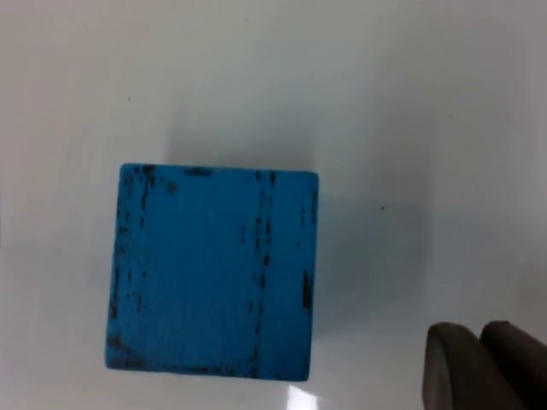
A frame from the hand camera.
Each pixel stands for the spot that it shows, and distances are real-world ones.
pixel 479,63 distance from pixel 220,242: 11.7 cm
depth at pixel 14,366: 18.5 cm
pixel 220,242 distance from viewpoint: 13.0 cm
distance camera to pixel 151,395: 18.1 cm
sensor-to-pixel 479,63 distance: 18.3 cm
